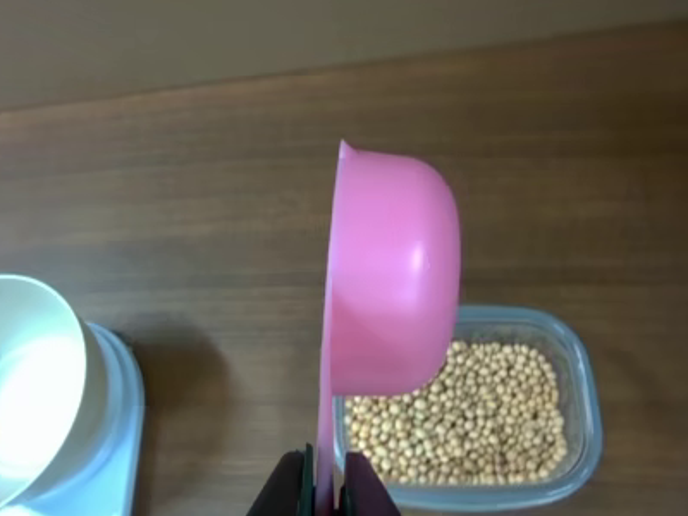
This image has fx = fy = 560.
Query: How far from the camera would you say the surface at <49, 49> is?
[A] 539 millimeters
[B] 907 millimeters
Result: [A] 539 millimeters
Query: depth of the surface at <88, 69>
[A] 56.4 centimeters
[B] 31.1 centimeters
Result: [A] 56.4 centimeters
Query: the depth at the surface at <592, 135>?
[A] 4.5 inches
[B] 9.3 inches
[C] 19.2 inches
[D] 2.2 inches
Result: [C] 19.2 inches
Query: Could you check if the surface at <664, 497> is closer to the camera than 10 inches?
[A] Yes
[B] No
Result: [B] No
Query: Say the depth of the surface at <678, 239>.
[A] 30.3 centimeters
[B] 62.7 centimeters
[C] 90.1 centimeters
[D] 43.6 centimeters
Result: [D] 43.6 centimeters
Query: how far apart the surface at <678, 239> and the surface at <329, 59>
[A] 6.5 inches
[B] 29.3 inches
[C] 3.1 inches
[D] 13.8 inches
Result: [D] 13.8 inches
